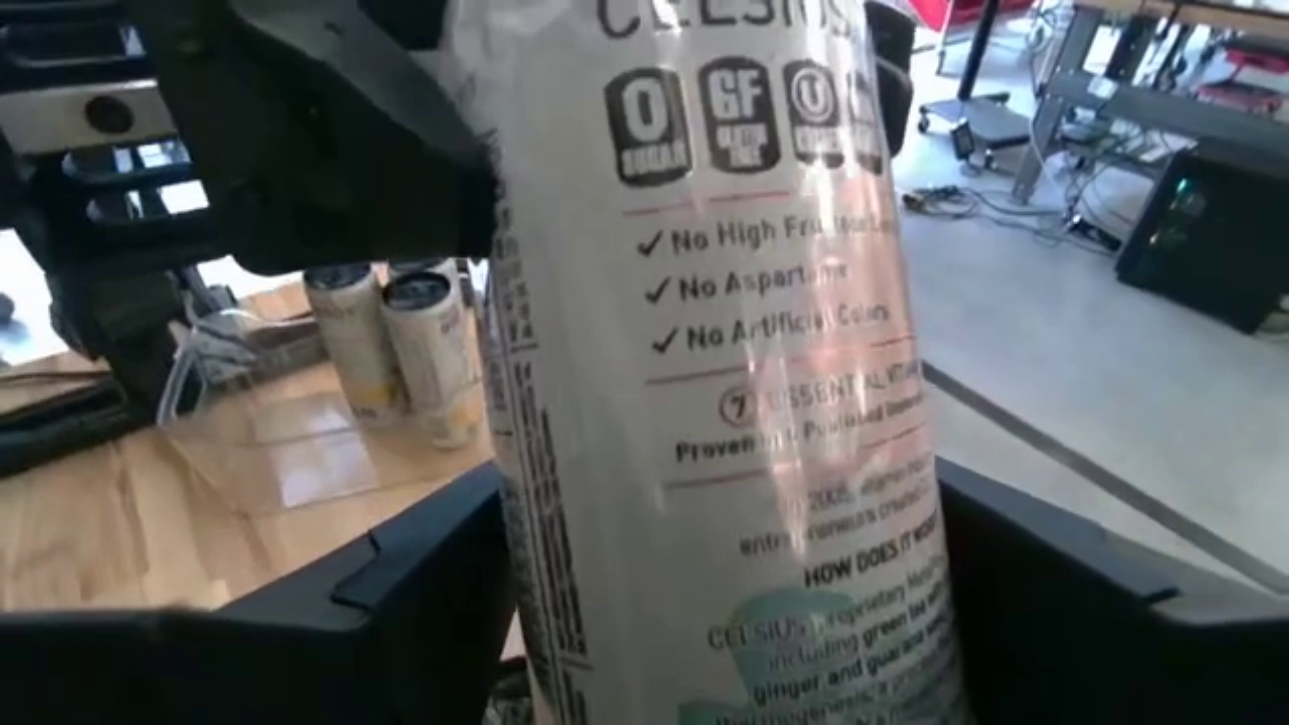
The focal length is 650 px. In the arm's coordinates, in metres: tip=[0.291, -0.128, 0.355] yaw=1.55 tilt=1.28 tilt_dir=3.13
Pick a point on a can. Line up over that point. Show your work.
Can: at (705, 363)
Where the gripper would land: (719, 472)
Error right in the picture ≈ -0.005 m
Error up in the picture ≈ -0.024 m (as if seen from straight overhead; perspective puts the point's pixel above the landing spot)
Picture right, in the arm's axes = (cos(yaw), sin(yaw)) = (cos(1.55), sin(1.55)) = (0.021, 1.000)
Picture up, in the arm's axes = (-sin(yaw), cos(yaw)) = (-1.000, 0.021)
Move = error right × picture right + error up × picture up = -0.005 × (0.021, 1.000) + (-0.024) × (-1.000, 0.021) = (0.024, -0.006) m
Goal = tip + move = (0.291, -0.128) + (0.024, -0.006) = (0.315, -0.134) m
Distance to move = √(0.024² + (-0.006)²) = 0.025 m
Lined up already (within 0.02 m)? 0.025 ≥ 0.02, so no
